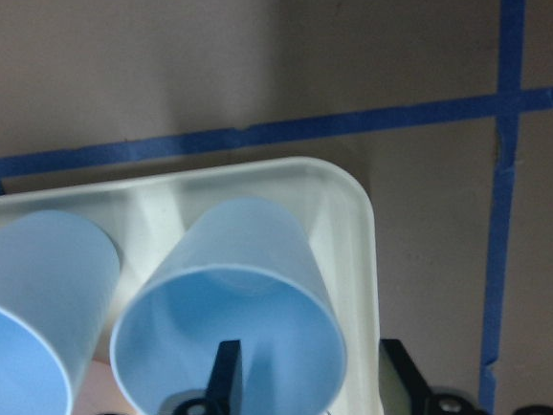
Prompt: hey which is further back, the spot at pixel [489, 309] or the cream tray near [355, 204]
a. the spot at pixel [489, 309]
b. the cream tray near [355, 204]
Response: a. the spot at pixel [489, 309]

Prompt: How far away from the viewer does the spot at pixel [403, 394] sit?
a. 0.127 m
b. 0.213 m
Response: a. 0.127 m

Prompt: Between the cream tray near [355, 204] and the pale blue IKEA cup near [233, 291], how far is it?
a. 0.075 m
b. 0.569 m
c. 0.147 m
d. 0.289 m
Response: a. 0.075 m

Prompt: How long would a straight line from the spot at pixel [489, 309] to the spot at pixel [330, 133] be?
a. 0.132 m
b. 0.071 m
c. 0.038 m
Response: a. 0.132 m

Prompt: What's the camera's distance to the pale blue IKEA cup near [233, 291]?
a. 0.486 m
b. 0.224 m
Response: b. 0.224 m

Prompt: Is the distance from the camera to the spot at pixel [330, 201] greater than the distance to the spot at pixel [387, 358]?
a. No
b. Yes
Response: b. Yes

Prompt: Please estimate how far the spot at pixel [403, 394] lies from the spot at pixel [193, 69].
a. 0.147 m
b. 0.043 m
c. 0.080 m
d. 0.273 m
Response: a. 0.147 m

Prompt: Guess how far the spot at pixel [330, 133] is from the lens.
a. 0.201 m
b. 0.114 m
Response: a. 0.201 m

